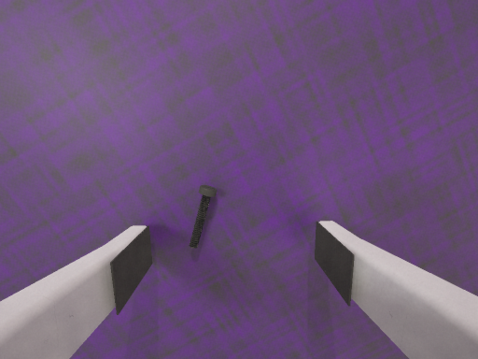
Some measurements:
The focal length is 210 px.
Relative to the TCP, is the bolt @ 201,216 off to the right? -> No
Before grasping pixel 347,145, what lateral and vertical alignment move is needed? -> Move 6.4cm to the right and 5.2cm up to align with pixel 347,145.
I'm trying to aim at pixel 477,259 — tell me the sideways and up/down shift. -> About 15.6cm to the right and 2.0cm down.
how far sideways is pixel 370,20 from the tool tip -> Roughly 6.9cm to the right.
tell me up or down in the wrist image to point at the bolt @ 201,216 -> Up, as the camera sees it.
